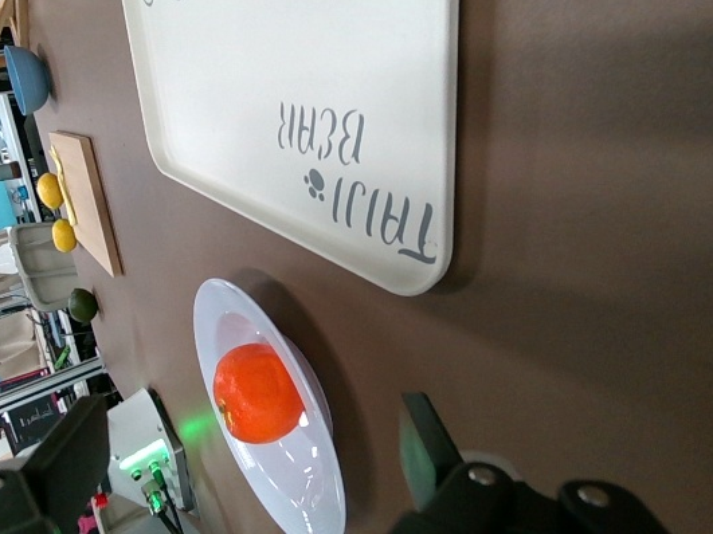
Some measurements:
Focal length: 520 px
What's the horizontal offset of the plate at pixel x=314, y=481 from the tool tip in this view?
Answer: Approximately 32 mm to the right.
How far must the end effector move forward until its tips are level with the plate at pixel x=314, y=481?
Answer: 208 mm from the fingertips.
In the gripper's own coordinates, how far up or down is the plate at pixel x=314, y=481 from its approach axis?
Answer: Move 167 mm down.
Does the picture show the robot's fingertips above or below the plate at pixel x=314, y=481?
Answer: The robot's fingertips appear above the plate at pixel x=314, y=481 in the picture.
